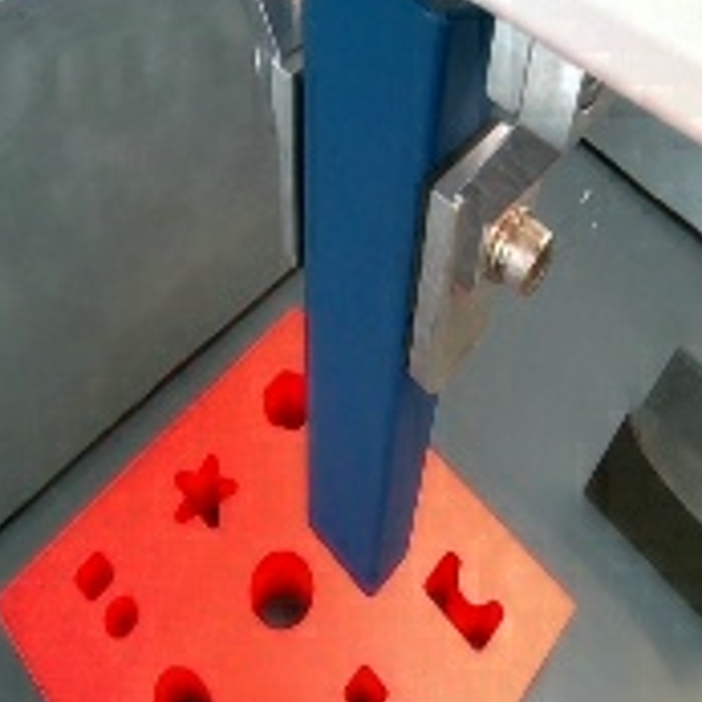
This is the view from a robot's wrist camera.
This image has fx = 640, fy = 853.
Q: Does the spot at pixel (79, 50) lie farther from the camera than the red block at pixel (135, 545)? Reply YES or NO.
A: YES.
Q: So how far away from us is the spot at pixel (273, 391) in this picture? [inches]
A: Depth: 16.3in.
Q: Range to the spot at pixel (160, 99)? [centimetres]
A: 44.3cm from the camera.
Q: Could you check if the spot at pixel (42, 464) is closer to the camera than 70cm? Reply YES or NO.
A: YES.
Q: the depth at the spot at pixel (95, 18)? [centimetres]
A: The depth is 41.5cm.
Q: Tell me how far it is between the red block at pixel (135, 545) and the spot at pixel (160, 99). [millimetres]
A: I'd say 231mm.
